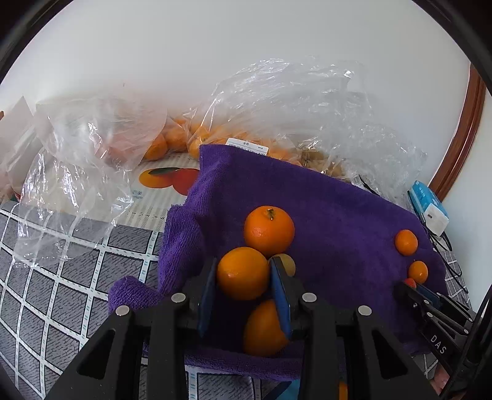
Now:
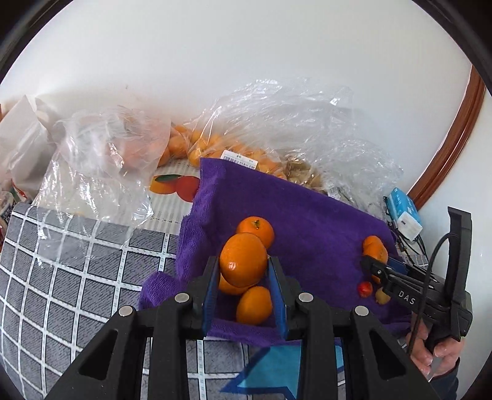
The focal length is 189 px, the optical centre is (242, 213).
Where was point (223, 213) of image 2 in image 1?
[227, 205]
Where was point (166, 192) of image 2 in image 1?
[160, 186]
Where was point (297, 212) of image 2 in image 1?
[319, 206]
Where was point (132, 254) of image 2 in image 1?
[111, 256]
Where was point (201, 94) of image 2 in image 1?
[201, 83]
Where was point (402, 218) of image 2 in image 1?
[428, 212]
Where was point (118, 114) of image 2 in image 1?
[109, 102]
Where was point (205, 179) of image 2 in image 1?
[206, 167]
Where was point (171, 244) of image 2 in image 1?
[159, 244]
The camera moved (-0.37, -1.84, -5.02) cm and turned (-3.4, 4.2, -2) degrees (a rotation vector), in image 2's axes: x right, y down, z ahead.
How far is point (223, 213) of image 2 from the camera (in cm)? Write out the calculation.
Same point in image 1: (227, 205)
Lens distortion: small
Corrected for the turn = (227, 205) rotated by (3.4, -4.2, 2) degrees = (213, 193)
Parallax in y = 193 - 213 = -20 px
Pixels from centre = 193 - 213 = -20 px
Depth = (focal length · move down - pixels from centre · move ahead) / parallax = (189 · (-1.84) - (-20) · (-5.02)) / (-20) = (-347.76 - 100.4) / (-20) = -448.16 / (-20) = 22.4 cm
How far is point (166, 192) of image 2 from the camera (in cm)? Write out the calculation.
Same point in image 1: (160, 186)
Lens distortion: too large to triangulate
Estimated depth ≈ 24.2 cm
